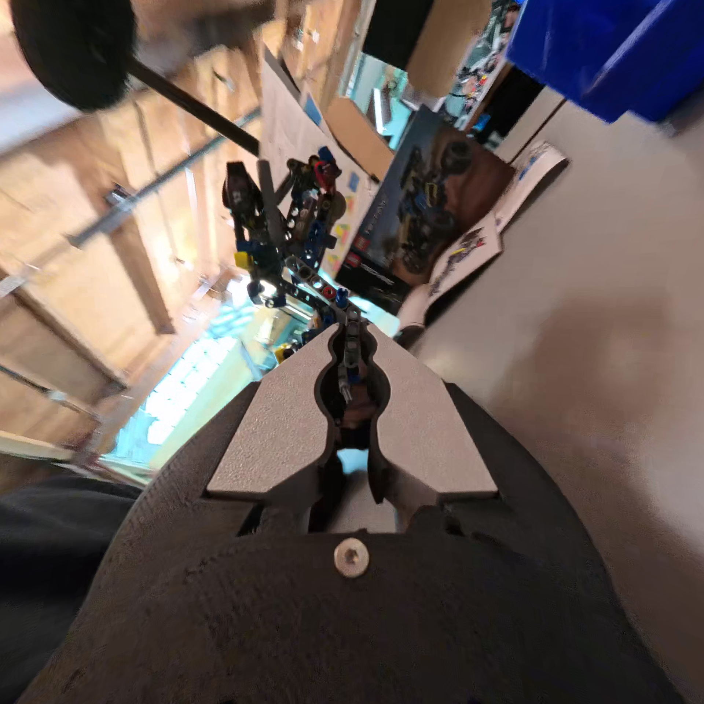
Find how much deeper point x=134, y=240 is than point x=569, y=273 in this image. Report lengths in m.
Answer: 3.454 m.
What's the distance from my viewpoint to the open booklet located at x=468, y=244 in m?
Answer: 0.358 m.
what depth is point x=120, y=129 at
Report lengths in m.
Answer: 2.868 m.
Say the depth of the dark set box located at x=430, y=213. Report lengths in m.
Answer: 0.400 m.
Depth estimate for point x=356, y=469, please. Report lengths in m.
Answer: 0.354 m.
What distance is point x=486, y=542 from the camera at in m?
Answer: 0.055 m.
Compute the depth of point x=8, y=590 in camera coordinates. Report lengths in m.
Answer: 0.195 m.
